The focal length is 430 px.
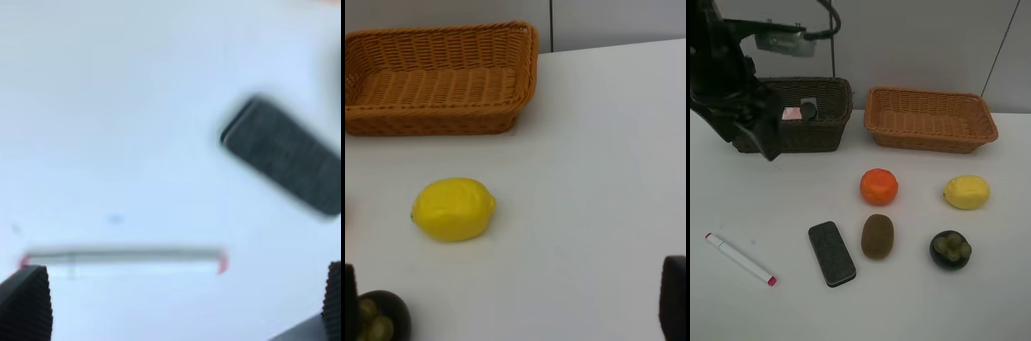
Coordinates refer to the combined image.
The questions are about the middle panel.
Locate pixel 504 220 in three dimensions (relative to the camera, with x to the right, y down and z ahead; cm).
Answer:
(-1.2, 5.4, 46.1)

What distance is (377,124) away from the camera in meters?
0.54

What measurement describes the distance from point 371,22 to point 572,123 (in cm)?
36.8

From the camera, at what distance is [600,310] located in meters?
0.39

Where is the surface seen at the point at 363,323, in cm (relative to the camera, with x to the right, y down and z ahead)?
(-12.0, 12.1, 33.4)

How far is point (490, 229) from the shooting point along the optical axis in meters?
0.46

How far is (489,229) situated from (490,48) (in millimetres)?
309

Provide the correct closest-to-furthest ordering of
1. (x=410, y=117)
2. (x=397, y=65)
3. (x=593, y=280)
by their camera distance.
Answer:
(x=593, y=280)
(x=410, y=117)
(x=397, y=65)

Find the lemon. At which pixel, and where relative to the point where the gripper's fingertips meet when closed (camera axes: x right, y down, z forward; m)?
(454, 209), offset (-0.058, 0.007, 0.298)

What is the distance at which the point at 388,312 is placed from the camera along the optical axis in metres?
0.36

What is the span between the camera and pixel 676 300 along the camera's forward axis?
0.364 feet

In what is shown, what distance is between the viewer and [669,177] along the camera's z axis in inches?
18.93

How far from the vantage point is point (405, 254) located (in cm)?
44.4

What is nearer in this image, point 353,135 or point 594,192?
point 594,192

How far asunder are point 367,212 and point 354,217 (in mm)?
15

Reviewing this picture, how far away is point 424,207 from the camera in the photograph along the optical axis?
42.5 cm

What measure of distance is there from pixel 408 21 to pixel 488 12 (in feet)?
0.42

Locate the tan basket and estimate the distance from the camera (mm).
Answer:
(417,113), 494 mm

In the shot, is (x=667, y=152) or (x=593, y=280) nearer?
(x=593, y=280)

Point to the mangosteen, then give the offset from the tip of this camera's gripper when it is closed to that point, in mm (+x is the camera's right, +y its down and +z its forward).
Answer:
[381, 316], offset (-108, 88, 227)
